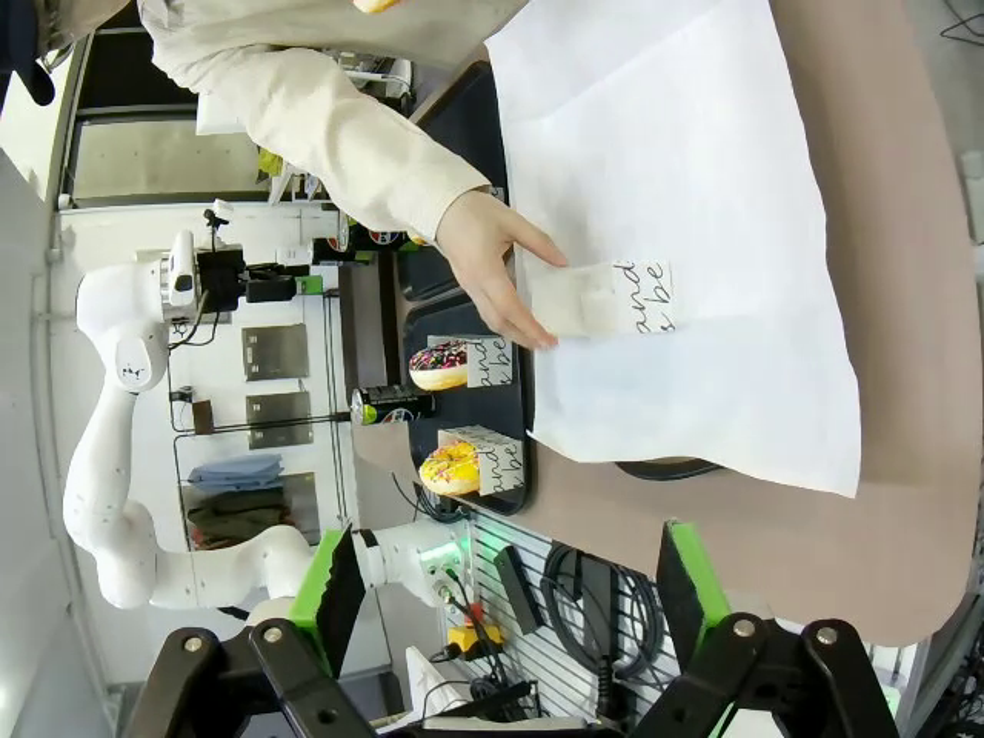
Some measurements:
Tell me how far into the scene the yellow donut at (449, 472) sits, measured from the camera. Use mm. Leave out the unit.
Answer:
588
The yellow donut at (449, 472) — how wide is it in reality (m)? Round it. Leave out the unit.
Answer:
0.05
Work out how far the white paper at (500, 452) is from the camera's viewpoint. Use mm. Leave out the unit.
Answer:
571
